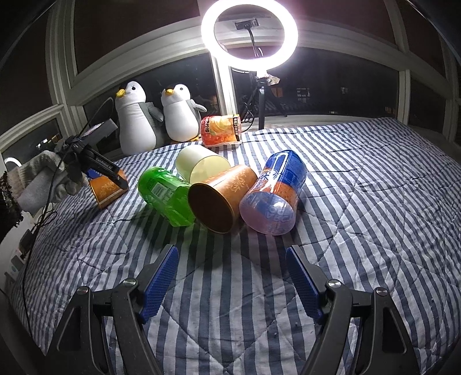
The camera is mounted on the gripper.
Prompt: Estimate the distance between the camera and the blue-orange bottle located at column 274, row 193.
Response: ~7.1 inches

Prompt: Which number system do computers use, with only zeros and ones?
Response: Binary

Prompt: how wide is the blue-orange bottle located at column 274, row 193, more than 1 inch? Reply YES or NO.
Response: YES

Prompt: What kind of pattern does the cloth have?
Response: Dark and light stripes

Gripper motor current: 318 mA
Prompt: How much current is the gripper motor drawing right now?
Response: 318 mA

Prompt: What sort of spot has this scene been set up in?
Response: It is set up on a cloth-covered surface in front of large windows.

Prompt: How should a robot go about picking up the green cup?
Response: Grip it gently around its sides so it doesn't get squashed or roll away.

